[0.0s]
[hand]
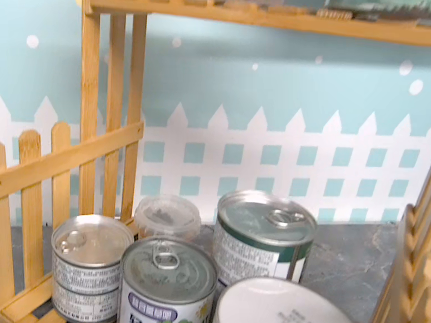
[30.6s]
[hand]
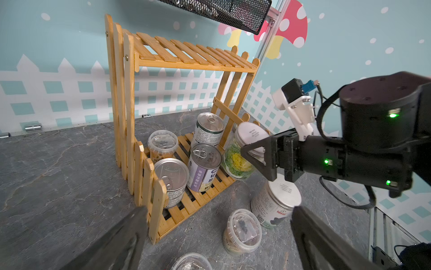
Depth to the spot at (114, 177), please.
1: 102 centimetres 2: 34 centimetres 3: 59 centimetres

2

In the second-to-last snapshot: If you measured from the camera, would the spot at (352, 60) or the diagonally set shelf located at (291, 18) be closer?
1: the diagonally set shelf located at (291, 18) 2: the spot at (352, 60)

1

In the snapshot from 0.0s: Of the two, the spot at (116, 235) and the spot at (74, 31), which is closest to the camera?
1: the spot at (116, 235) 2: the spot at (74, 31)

1

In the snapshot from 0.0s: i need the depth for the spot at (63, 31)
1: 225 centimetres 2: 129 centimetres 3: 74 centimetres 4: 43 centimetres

4

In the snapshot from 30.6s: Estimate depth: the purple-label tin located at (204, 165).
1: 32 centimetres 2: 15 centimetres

1

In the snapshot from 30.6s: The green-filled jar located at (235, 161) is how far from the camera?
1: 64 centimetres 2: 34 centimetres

2

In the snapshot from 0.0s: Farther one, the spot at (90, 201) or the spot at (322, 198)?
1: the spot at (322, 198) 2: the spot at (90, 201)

1

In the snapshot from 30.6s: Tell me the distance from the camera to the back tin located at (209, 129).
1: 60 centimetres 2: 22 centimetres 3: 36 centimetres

3

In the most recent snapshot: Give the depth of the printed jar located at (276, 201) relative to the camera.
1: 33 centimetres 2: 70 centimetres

1

